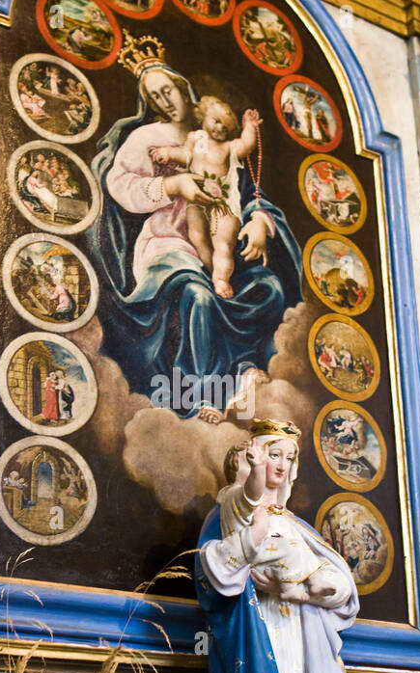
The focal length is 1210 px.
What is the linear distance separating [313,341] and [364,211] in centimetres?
90

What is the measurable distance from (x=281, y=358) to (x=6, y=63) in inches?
66.8

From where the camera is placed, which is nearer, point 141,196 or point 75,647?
point 75,647

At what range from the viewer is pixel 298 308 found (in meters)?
5.54

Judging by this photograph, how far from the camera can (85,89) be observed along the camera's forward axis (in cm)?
531

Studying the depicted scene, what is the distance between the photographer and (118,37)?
5552 mm

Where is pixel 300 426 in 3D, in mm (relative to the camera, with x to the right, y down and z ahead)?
(395, 393, 5277)

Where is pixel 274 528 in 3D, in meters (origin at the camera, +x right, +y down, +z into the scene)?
(0.22, 0.66, 4.12)

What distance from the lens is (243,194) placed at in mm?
5626

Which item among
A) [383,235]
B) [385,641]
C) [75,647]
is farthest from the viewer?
[383,235]

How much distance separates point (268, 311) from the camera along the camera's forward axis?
5417 mm

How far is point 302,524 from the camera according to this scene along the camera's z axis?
4.32 m

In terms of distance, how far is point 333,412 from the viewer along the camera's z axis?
5412mm

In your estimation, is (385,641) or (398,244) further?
(398,244)

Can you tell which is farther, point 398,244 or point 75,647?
point 398,244

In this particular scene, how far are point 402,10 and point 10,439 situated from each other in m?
3.69

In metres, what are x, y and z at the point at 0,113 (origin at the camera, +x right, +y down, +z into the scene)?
(-0.85, -0.90, 4.99)

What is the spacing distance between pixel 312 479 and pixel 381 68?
2538mm

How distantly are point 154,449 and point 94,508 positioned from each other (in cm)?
40

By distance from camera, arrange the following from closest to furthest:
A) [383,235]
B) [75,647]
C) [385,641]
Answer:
[75,647]
[385,641]
[383,235]

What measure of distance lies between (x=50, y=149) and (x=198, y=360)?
1.05 meters

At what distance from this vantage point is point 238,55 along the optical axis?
19.6 feet

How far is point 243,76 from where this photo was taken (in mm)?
5947
